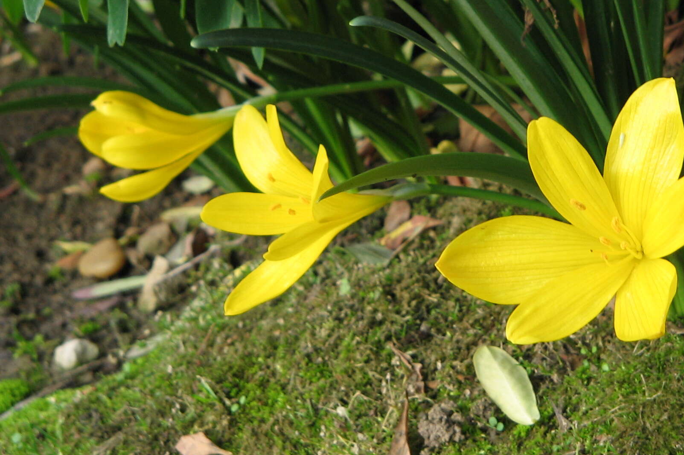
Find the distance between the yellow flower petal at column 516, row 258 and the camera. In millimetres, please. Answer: 267 millimetres.
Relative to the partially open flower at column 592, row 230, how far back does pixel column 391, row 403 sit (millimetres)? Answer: 63 millimetres.
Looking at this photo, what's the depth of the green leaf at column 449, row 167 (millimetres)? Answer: 270 millimetres.
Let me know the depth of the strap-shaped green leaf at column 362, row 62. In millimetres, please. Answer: 291 millimetres.
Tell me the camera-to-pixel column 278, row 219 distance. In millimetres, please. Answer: 293 millimetres.
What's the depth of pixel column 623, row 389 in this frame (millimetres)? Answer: 304 millimetres.
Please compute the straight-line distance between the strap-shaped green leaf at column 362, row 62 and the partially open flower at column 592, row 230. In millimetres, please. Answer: 80 millimetres.
